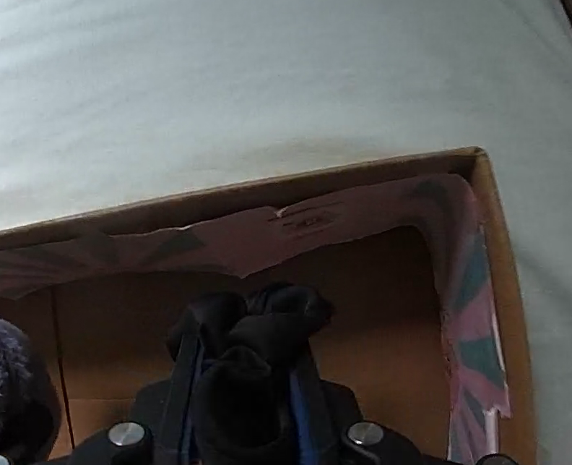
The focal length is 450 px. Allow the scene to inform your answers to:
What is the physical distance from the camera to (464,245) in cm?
15.3

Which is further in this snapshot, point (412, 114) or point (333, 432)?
point (412, 114)

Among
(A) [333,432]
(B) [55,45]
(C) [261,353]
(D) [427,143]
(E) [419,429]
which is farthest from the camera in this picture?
(B) [55,45]

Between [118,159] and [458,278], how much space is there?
20.0cm

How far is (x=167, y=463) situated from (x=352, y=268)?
15.7 centimetres

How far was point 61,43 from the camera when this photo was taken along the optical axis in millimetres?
272

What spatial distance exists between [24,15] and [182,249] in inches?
10.62

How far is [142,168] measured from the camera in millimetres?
250

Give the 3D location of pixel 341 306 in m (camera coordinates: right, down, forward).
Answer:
(0.027, 0.036, 0.216)

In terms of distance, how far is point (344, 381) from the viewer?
0.212 m

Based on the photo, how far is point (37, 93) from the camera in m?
0.269

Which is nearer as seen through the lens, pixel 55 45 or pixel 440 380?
pixel 440 380

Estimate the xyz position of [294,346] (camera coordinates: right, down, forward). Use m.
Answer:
(0.002, 0.028, 0.108)

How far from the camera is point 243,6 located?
25.7 centimetres

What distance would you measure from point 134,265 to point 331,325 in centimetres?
10.0

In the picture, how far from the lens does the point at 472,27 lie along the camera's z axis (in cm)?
23.7

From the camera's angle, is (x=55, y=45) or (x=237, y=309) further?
(x=55, y=45)

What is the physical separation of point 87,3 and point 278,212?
24.9 cm

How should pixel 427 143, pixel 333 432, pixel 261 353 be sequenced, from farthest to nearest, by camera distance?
pixel 427 143 → pixel 261 353 → pixel 333 432

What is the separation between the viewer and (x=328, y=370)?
21.4 cm

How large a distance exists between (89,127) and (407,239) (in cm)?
20.3

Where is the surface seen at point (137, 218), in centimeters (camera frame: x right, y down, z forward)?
(-4.9, -0.5, 14.3)

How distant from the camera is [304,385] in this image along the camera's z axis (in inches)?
3.83
